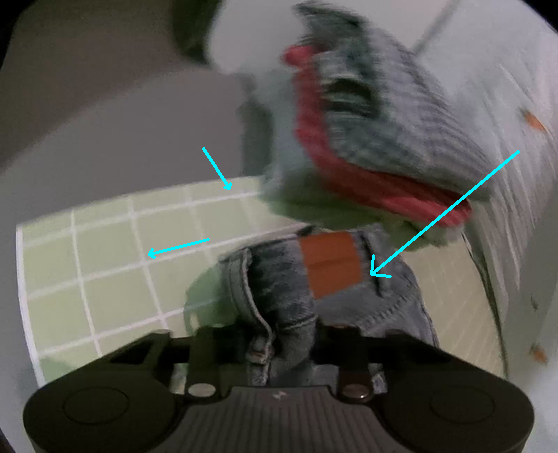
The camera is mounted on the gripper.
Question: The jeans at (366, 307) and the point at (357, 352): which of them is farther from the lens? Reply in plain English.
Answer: That's the jeans at (366, 307).

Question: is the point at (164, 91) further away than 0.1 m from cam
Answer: Yep

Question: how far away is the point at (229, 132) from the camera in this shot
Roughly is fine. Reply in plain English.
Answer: Looks like 0.24 m.

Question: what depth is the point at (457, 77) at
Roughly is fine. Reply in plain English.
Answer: That's 0.34 m.

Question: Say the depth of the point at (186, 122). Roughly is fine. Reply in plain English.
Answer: The camera is 0.22 m from the point at (186, 122).

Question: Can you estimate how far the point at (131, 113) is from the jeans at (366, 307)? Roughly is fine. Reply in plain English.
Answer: ~0.26 m

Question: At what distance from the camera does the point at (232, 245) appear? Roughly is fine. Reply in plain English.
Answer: Approximately 0.19 m.

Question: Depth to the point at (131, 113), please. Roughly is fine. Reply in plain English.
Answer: The camera is 0.19 m from the point at (131, 113).

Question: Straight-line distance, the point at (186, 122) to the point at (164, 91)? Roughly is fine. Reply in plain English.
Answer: Best guess: 0.06 m.

